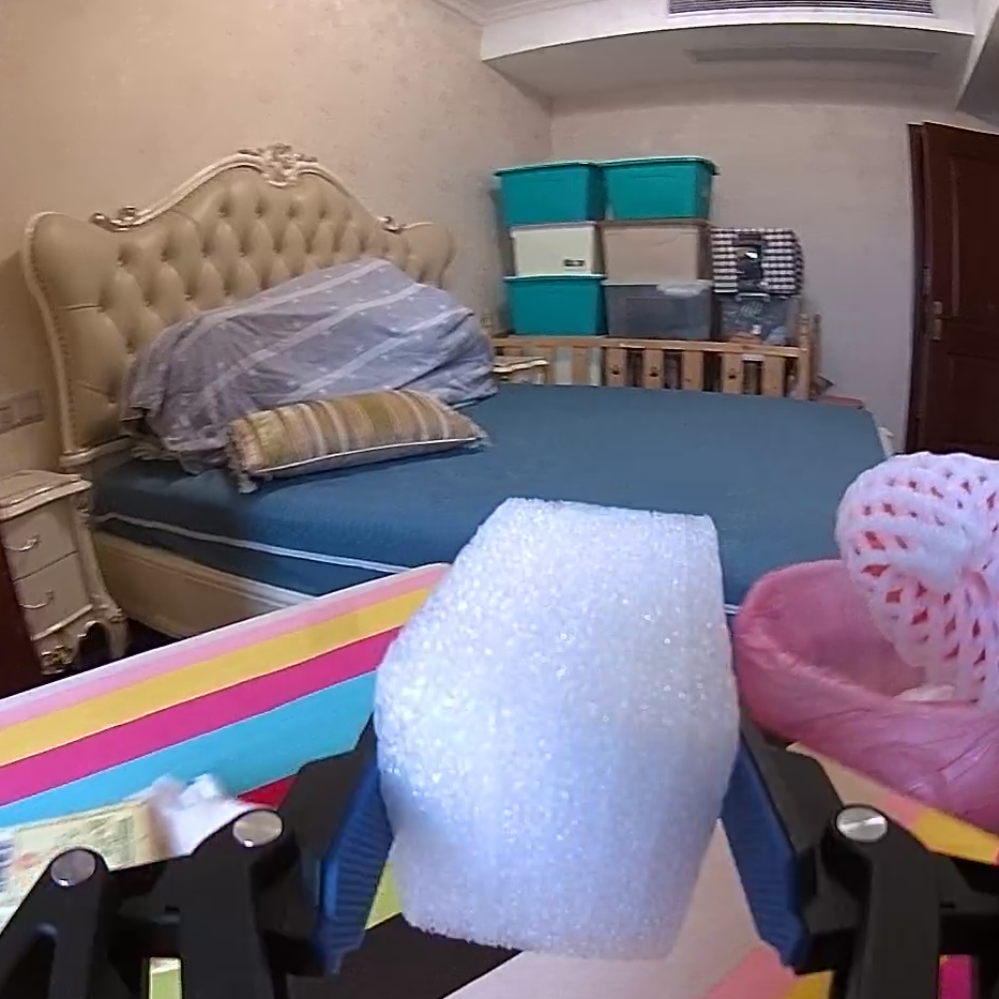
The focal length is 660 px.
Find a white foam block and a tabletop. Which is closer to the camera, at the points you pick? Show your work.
White foam block: at (559, 733), depth: about 8.7 cm
Tabletop: at (29, 798), depth: about 25.6 cm
Comparison: 8.7 < 25.6
Closer to the camera: white foam block
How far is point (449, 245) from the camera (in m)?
2.973
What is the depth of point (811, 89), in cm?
315.0
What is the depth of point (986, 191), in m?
2.797
